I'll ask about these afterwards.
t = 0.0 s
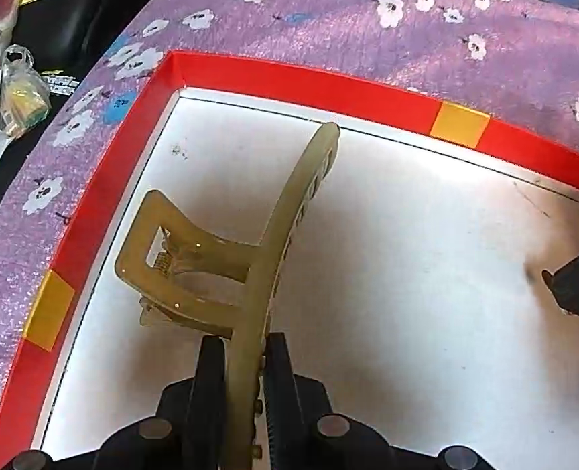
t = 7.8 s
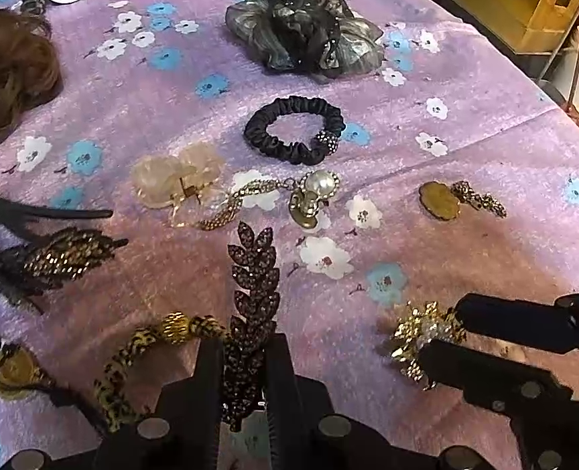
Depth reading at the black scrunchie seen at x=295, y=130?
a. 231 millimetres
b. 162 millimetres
a. 231 millimetres
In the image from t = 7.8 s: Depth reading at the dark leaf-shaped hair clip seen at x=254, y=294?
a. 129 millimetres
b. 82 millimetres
a. 129 millimetres
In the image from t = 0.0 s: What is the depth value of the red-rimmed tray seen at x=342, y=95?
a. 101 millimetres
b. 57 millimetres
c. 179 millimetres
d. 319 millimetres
c. 179 millimetres
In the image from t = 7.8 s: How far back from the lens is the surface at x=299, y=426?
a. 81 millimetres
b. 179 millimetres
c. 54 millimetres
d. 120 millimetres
a. 81 millimetres
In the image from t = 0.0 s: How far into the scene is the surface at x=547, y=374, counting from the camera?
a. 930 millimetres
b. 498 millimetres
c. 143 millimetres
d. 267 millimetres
c. 143 millimetres
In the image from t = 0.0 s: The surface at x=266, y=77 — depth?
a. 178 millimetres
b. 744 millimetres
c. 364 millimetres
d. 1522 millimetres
a. 178 millimetres
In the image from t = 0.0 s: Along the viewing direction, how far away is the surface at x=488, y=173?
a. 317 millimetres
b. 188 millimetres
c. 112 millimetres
b. 188 millimetres
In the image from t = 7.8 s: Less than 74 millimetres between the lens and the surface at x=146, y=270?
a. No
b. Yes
a. No
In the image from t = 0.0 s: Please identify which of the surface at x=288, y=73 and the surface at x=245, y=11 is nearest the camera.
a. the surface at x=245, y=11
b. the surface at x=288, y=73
b. the surface at x=288, y=73
